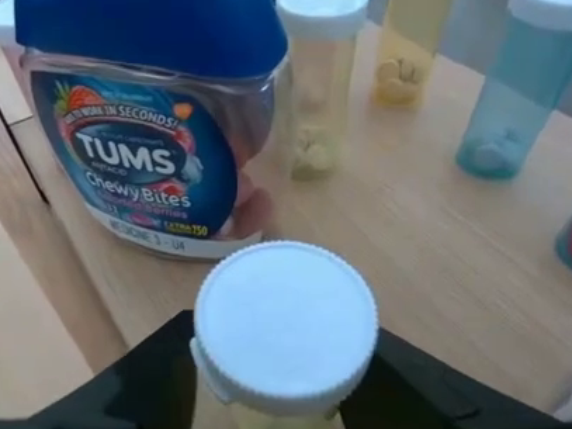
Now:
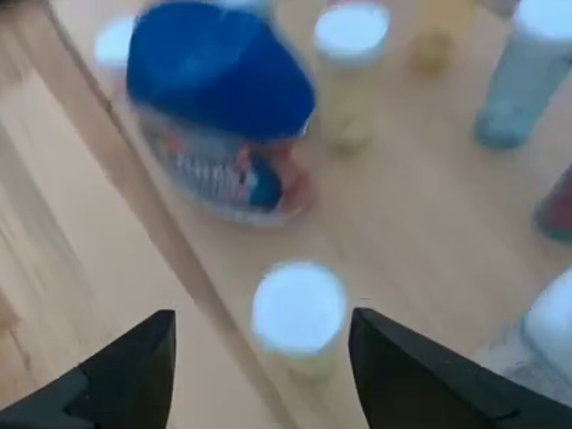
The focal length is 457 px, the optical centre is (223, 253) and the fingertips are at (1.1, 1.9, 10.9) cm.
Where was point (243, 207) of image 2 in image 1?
[178, 230]
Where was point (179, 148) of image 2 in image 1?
[85, 111]
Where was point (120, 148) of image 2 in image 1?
[26, 197]
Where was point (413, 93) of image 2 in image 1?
[381, 126]
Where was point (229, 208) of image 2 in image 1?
[158, 233]
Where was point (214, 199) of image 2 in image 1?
[136, 219]
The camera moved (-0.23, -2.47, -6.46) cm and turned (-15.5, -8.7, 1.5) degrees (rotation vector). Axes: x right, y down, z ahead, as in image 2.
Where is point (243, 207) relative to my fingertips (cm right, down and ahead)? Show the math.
In image 1: (178, 230)
Lens distortion: small
With the camera's turn undone = (178, 230) rotated by (15.5, 8.7, -1.5) degrees = (245, 102)
Parallax in y = 102 − 207 = -105 px
Pixels from centre = 102 − 253 = -151 px
Depth = (focal length × move down − pixels from centre × move ahead) / parallax = (457 × (-2.47) − (-151) × (-6.46)) / (-105) = (-1128.79 − 975.46) / (-105) = -2104.25 / (-105) = 20.0 cm
Right of the camera = (x − centre x) × depth / focal length = (243 − 223) × 20.0 / 457 = 0.9 cm
Down from the camera = (y − centre y) × depth / focal length = (207 − 253) × 20.0 / 457 = -2.0 cm
Offset = (right, down, depth) − fingertips = (0.9, -2.0, 20.0) − (1.1, 1.9, 10.9) = (-0.2, -3.9, 9.1) cm
Between the fingers? no
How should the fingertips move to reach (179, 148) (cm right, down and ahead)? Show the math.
In image 1: (85, 111)
Lens distortion: small
With the camera's turn undone = (85, 111) rotated by (15.5, 8.7, -1.5) degrees = (140, -29)
Parallax in y = -29 − 148 = -177 px
Pixels from centre = -29 − 253 = -282 px
Depth = (focal length × move down − pixels from centre × move ahead) / parallax = (457 × (-2.47) − (-282) × (-6.46)) / (-177) = (-1128.79 − 1821.72) / (-177) = -2950.51 / (-177) = 16.7 cm
Right of the camera = (x − centre x) × depth / focal length = (179 − 223) × 16.7 / 457 = -1.6 cm
Down from the camera = (y − centre y) × depth / focal length = (148 − 253) × 16.7 / 457 = -3.8 cm
Offset = (right, down, depth) − fingertips = (-1.6, -3.8, 16.7) − (1.1, 1.9, 10.9) = (-2.7, -5.7, 5.8) cm
Between the fingers? no
